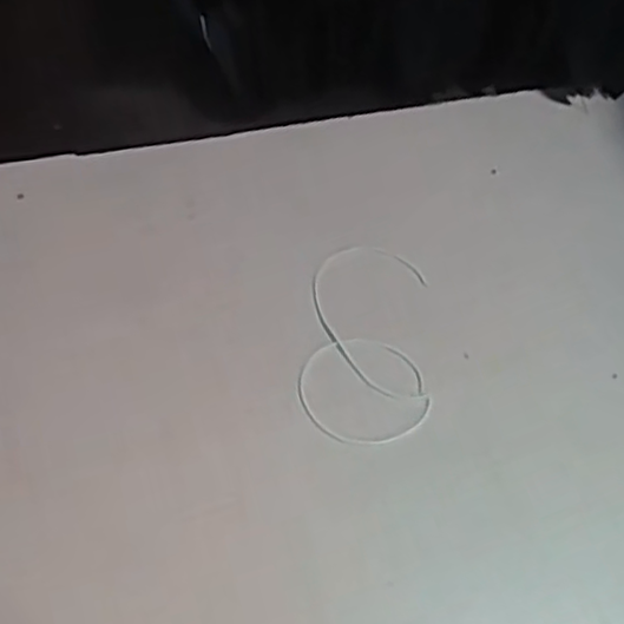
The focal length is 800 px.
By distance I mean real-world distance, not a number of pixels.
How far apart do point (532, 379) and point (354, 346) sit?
85mm

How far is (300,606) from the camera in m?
0.312

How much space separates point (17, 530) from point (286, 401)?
0.397 feet

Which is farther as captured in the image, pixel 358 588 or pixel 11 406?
pixel 11 406

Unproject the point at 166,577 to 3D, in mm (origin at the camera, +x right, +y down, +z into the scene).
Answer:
(-57, 105, 318)

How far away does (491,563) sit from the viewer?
31.8 centimetres

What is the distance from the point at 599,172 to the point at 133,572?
1.063 feet

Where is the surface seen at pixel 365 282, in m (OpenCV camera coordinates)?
(0.027, -0.015, 0.400)

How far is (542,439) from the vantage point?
0.351 meters

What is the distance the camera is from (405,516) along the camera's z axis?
1.079 ft

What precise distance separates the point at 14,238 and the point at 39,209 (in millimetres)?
22

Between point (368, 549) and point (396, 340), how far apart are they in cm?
10.2

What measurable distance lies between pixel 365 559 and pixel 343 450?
0.050 m

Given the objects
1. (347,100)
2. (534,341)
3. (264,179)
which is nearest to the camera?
(534,341)

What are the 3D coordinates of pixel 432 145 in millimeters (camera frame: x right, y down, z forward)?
(69, -95, 460)

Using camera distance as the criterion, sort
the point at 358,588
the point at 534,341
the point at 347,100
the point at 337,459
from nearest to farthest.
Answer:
the point at 358,588 < the point at 337,459 < the point at 534,341 < the point at 347,100

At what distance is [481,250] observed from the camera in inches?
16.35

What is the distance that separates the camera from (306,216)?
0.422m

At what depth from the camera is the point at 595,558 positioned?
32.3cm

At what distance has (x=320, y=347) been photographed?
1.237 ft

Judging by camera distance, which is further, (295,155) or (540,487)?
(295,155)

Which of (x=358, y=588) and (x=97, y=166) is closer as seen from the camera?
(x=358, y=588)

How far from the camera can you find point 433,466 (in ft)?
1.118
